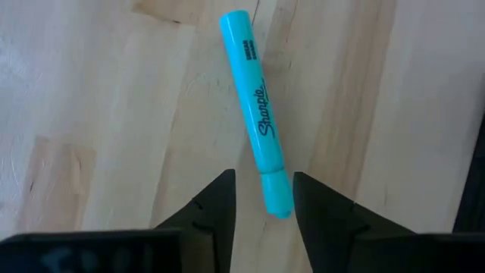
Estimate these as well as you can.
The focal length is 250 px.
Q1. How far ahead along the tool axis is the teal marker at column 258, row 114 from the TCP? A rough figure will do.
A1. Measured along the approach axis, the fingertips are short of the teal marker at column 258, row 114 by 3 cm.

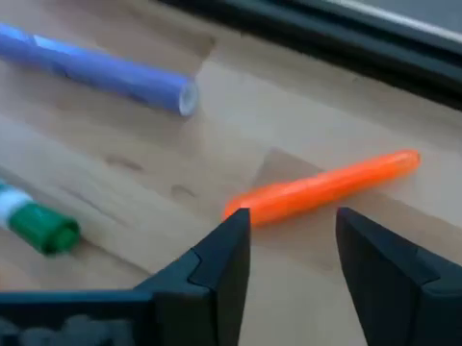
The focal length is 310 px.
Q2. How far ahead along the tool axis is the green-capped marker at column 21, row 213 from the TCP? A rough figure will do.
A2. Measured along the approach axis, the fingertips are short of the green-capped marker at column 21, row 213 by 3 cm.

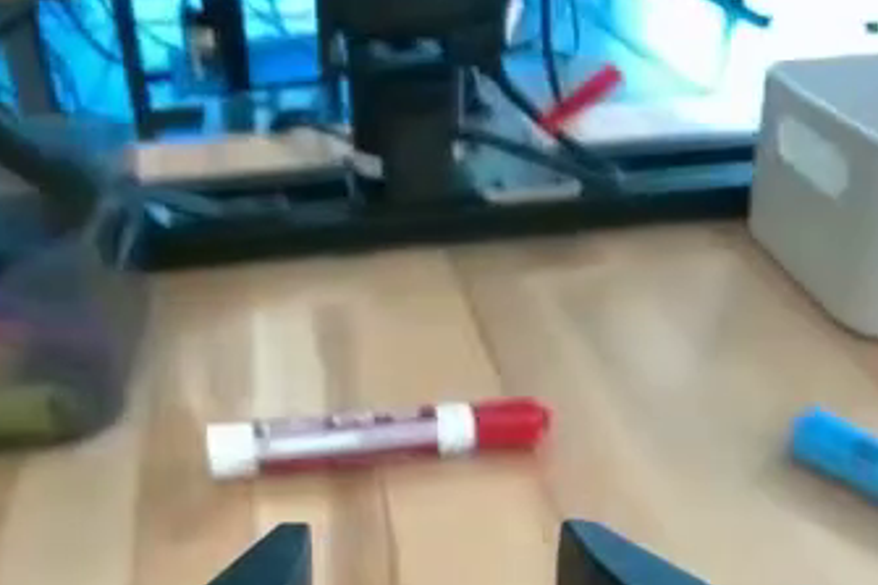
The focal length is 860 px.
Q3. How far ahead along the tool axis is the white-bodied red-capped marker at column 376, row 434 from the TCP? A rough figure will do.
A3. Measured along the approach axis, the fingertips are short of the white-bodied red-capped marker at column 376, row 434 by 18 cm.

